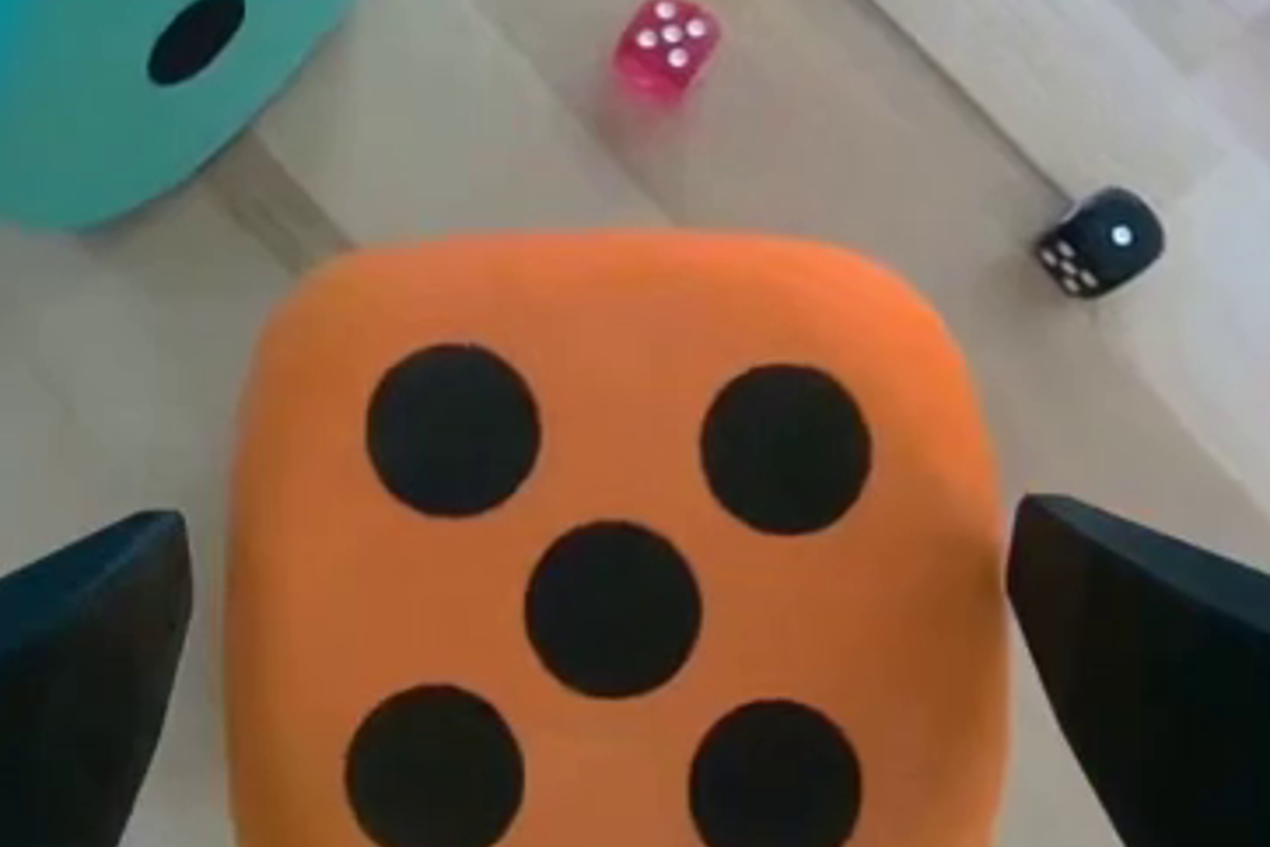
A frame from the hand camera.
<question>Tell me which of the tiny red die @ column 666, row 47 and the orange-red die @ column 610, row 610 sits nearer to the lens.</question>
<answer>The orange-red die</answer>
